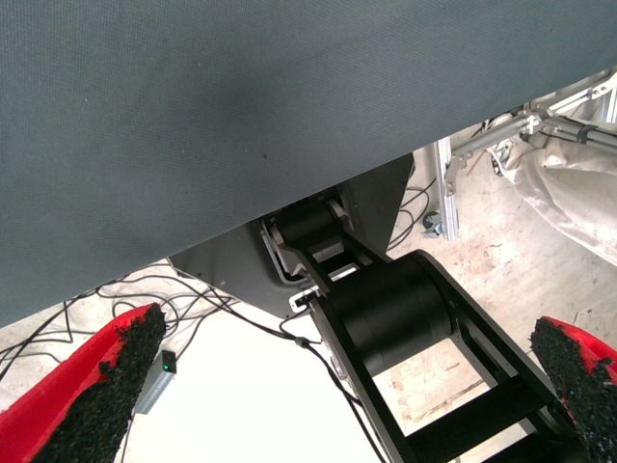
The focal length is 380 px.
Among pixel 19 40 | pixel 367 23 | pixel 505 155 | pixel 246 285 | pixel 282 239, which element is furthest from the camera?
pixel 505 155

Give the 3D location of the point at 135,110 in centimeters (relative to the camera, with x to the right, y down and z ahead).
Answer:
(-6.6, -4.6, 13.8)

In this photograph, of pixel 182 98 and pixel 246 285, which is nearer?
pixel 182 98

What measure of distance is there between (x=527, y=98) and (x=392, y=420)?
11.99 inches

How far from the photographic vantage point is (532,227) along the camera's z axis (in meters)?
1.69

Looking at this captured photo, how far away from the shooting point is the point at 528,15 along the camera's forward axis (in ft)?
0.58

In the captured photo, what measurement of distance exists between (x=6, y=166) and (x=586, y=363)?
0.18 meters

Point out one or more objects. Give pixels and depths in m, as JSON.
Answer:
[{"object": "pale concrete floor", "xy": [501, 251], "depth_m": 1.701}]

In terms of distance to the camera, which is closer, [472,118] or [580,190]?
[472,118]

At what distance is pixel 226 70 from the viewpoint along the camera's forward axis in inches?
5.60

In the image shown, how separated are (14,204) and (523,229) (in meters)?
1.86

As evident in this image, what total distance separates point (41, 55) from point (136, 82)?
0.092ft

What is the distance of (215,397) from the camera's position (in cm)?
145.4

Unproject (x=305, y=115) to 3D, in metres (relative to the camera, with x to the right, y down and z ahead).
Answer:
(-0.004, -0.052, 0.162)

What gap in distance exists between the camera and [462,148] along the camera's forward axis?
4.043 feet

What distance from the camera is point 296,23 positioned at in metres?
0.14

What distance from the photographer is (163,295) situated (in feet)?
3.89

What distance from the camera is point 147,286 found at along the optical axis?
3.786ft
